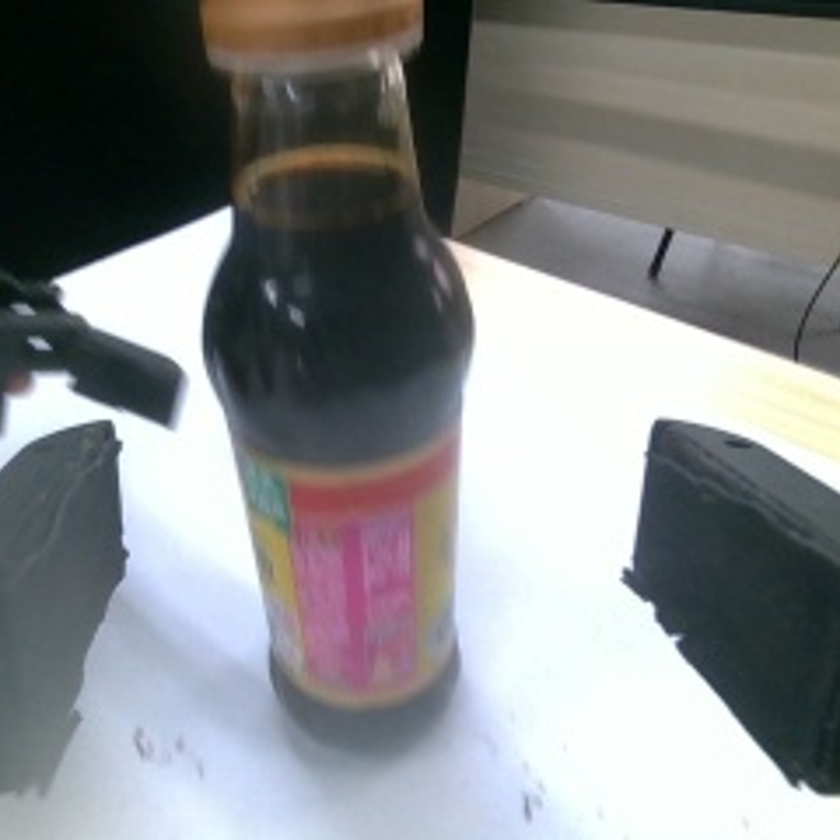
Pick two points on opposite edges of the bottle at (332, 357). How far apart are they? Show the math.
Physical span ≈ 6.0 cm
Edge pixels: (204, 359), (470, 356)
Apparent span = sqrt((470 - 204)^2 + (359 - 356)^2) = 266 px
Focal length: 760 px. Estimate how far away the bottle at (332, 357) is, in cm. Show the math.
Distance = focal length * physical span / apparent span = 760 * 6.0 / 266 = 17.1 cm
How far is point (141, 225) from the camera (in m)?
1.120
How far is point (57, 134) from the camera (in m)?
0.973
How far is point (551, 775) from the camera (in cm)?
24.5
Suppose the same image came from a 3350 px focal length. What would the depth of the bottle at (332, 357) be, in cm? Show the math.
Distance = focal length * physical span / apparent span = 3350 * 6.0 / 266 = 75.6 cm
